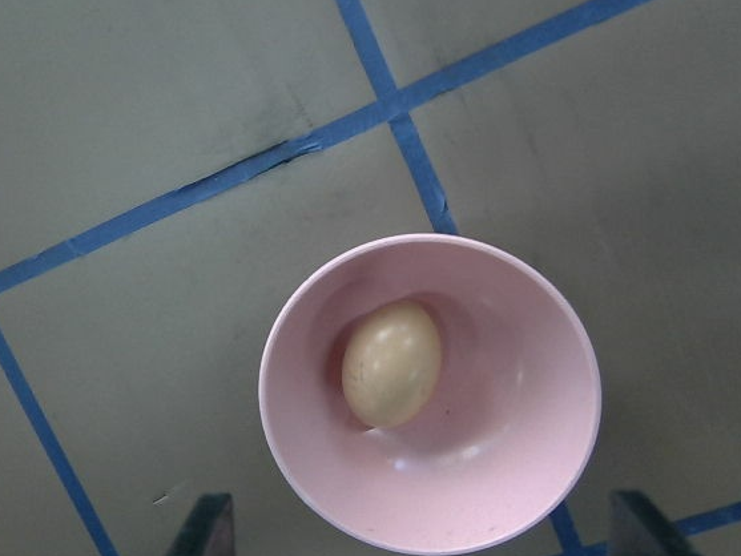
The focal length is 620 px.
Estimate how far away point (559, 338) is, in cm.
24.4
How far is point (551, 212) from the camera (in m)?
0.28
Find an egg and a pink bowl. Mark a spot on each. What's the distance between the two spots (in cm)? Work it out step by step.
Egg: pixel (394, 362), depth ≈ 26.3 cm
Pink bowl: pixel (526, 470), depth ≈ 26.3 cm
Difference across the image ≈ 7.3 cm
Depth difference = 26.3 − 26.3 = 0.0 cm
Straight-line distance = √(difference across the image² + depth difference²) = √(7.3² + 0.0²) = 7.3 cm
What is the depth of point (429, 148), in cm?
27.9
